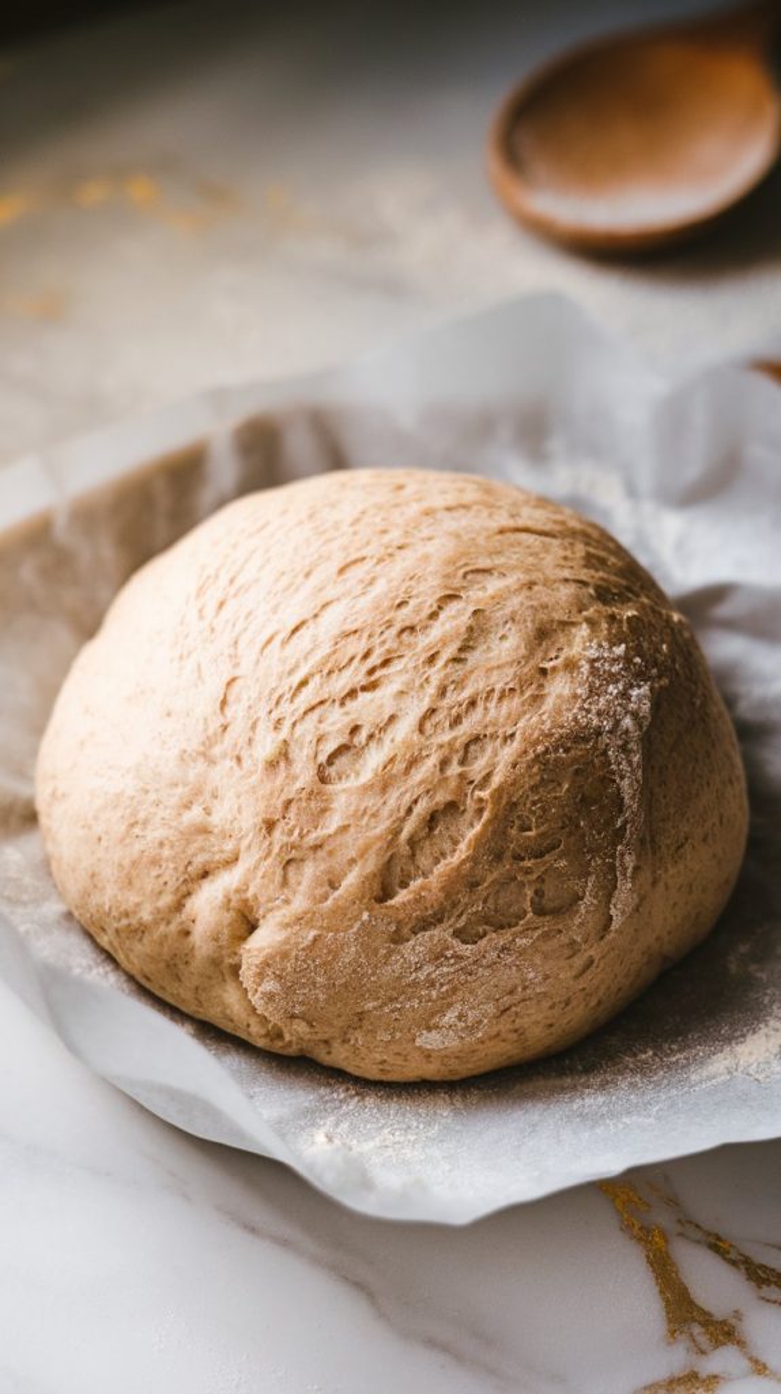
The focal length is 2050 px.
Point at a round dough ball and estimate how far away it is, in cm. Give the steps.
Position in the image: (395, 776)
Edges: (44, 754), (744, 799)
Size in the image = √((744 - 44)² + (799 - 754)²) = 701 px
Real size ≈ 18.5 cm
Distance = focal length × real size / size in the image = 2050 × 18.5 / 701 = 54.1 cm
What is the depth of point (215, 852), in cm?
54.1
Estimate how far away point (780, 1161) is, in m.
0.527
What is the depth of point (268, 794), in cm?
53.2
